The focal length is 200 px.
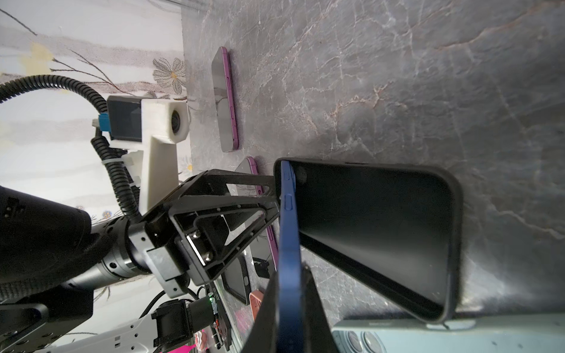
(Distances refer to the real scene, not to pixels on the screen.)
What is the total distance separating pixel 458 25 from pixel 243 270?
0.357 metres

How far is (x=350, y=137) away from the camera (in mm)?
136

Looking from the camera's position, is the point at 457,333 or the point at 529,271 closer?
the point at 529,271

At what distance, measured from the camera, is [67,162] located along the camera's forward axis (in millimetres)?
582

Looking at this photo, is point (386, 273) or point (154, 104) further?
point (154, 104)

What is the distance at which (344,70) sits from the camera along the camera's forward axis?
0.134 meters

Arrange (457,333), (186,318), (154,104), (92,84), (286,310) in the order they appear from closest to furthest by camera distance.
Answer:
(286,310) < (457,333) < (154,104) < (186,318) < (92,84)

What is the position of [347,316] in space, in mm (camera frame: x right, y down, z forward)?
(51, 102, 160)

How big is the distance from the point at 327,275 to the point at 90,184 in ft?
2.450

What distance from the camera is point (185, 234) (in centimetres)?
15.5

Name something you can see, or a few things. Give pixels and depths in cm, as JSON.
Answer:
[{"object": "blue phone", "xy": [288, 219], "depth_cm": 9.5}, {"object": "black case", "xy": [384, 219], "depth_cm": 11.6}]

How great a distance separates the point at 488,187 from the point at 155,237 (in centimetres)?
19.4

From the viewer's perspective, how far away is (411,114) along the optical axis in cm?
10.2

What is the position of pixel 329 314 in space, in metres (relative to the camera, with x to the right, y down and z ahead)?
(0.041, 0.111, 0.178)

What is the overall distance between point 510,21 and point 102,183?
0.841 meters

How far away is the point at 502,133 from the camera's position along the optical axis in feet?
0.246

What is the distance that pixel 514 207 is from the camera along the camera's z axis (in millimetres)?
75

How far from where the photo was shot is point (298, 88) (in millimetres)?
177
